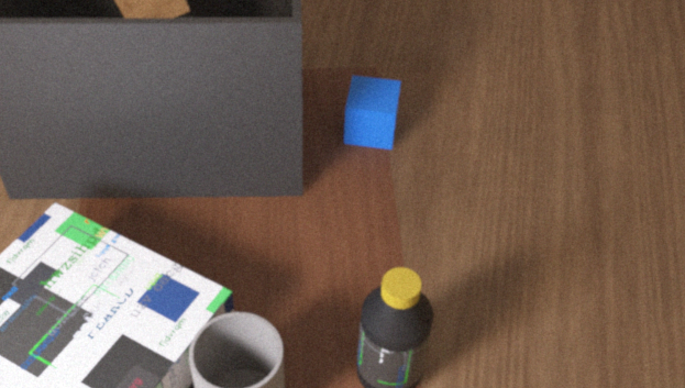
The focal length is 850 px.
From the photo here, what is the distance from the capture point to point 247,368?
0.739 m

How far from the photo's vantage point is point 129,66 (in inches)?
29.30

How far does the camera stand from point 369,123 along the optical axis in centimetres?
90.7

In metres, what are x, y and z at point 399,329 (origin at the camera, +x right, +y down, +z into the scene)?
(0.044, 0.105, 0.658)

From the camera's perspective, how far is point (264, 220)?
85.9 cm

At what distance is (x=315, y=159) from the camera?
0.917 meters

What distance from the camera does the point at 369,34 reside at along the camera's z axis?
1.065 m

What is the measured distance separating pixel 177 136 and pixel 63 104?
4.22 inches

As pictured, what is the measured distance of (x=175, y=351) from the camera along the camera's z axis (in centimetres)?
66.8

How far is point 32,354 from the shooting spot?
2.173ft

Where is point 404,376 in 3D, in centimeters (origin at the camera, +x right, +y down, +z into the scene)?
(5.1, 15.2, 70.3)

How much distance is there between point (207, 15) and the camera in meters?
0.941

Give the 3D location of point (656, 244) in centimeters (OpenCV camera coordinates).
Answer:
(31.7, 5.1, 85.5)
